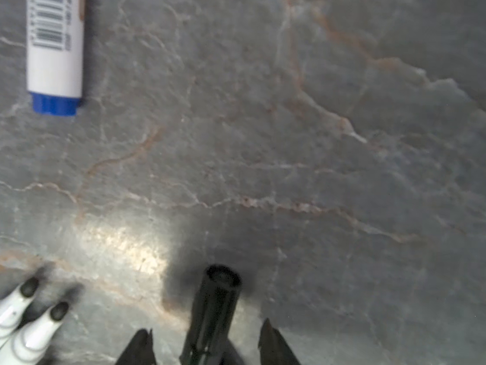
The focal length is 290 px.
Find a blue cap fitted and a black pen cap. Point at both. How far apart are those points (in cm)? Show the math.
Blue cap fitted: pixel (55, 19), depth ~ 7.7 cm
Black pen cap: pixel (211, 324), depth ~ 9.3 cm
Gap across the image ~ 9.3 cm
Depth gap = 9.3 - 7.7 = 1.6 cm
Total distance = sqrt(gap across the image**2 + depth gap**2) = sqrt(9.3**2 + 1.6**2) = 9.4 cm
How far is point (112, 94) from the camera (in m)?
0.092
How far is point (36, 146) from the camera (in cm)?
9.9
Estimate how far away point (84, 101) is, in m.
0.093
